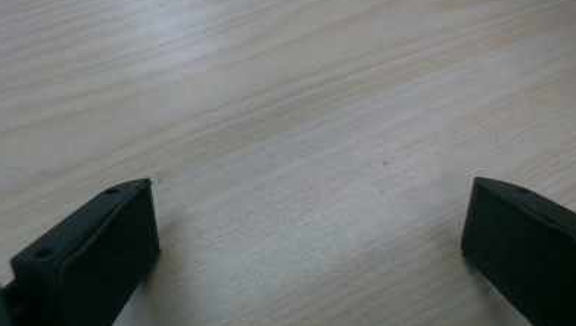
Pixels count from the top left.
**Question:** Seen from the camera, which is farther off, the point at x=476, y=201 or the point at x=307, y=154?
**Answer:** The point at x=307, y=154

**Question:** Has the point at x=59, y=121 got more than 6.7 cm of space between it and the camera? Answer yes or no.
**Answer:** Yes

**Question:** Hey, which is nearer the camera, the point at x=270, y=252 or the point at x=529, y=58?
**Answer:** The point at x=270, y=252

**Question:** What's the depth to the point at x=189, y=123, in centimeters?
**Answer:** 11.7 cm

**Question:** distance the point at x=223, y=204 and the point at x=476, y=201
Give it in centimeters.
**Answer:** 7.2 cm

